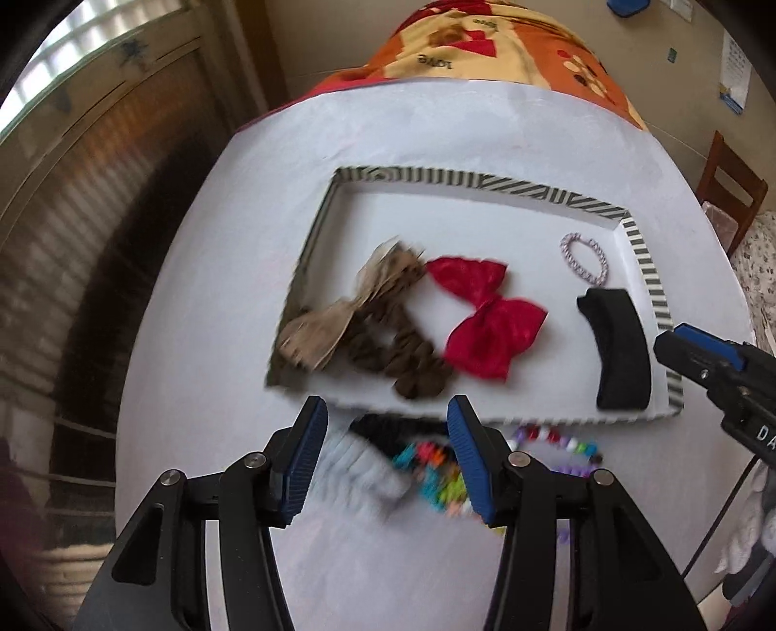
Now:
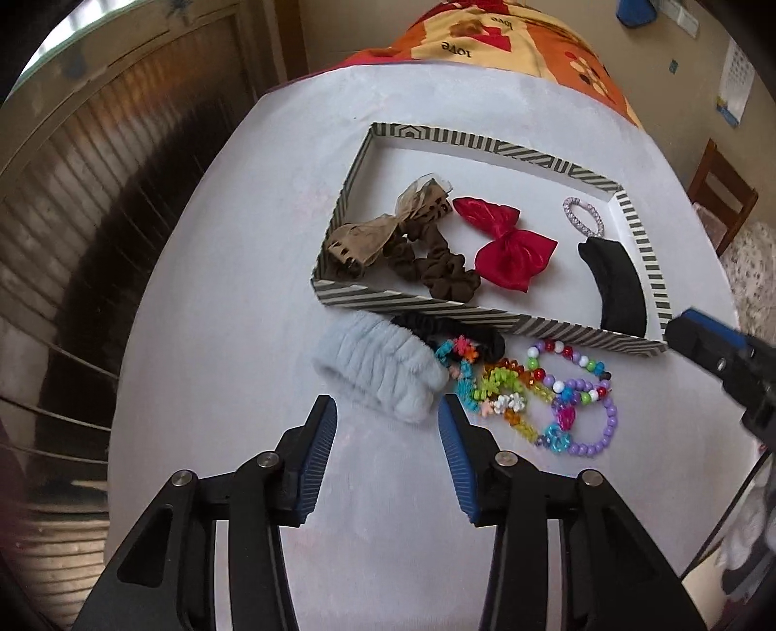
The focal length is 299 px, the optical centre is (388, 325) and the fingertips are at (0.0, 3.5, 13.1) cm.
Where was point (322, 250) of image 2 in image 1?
[274, 350]
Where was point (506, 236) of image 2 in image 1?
[486, 307]
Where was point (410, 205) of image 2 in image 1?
[371, 282]
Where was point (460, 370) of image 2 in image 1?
[426, 473]
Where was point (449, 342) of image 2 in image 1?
[412, 448]
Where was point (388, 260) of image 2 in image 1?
[347, 351]
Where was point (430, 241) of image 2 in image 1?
[396, 323]
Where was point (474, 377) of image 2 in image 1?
[441, 478]
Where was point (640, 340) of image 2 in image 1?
[641, 416]
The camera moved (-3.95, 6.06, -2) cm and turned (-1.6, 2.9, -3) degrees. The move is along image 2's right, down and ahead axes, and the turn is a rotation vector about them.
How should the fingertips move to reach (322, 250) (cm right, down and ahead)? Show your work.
Same point in image 1: (274, 350)
Lens distortion: small
Corrected for the turn = (274, 350) rotated by (1.6, -2.9, 3) degrees = (256, 336)
Shift in y = 336 − 250 = 86 px
Pixels from centre = 336 − 325 = 11 px
Depth = (focal length × move down − pixels from centre × move ahead) / shift = (299 × 6.06 − 11 × (-2)) / 86 = (1811.94 − (-22)) / 86 = 1833.94 / 86 = 21.3 cm
Right of the camera ≈ -4.9 cm
Down from the camera ≈ -5.6 cm
Offset = (right, down, depth) − fingertips = (-4.9, -5.6, 21.3) − (0.0, 3.5, 13.1) = (-4.9, -9.1, 8.2) cm
Would the fingertips close on that exact spot? no
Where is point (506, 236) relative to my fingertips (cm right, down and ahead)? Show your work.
Same point in image 1: (486, 307)
Lens distortion: too large to triangulate
Depth ≈ 23.6 cm
Right of the camera ≈ 10.2 cm
Down from the camera ≈ -7.7 cm
Offset = (right, down, depth) − fingertips = (10.2, -7.7, 23.6) − (0.0, 3.5, 13.1) = (10.2, -11.2, 10.5) cm
Would the fingertips close on that exact spot? no
